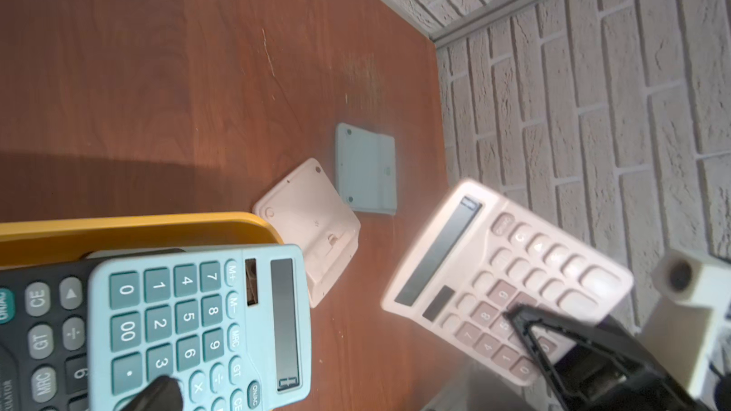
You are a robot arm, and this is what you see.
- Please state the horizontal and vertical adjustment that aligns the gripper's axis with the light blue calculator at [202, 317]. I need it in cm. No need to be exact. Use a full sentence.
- The in-plane displacement from the gripper axis to the light blue calculator at [202, 317] amounts to 8 cm to the left and 6 cm down.
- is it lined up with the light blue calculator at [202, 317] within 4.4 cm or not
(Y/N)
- N
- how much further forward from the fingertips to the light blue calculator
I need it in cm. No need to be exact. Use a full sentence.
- Depth-wise, along the approach, the light blue calculator lies in front of the fingers by 9 cm.
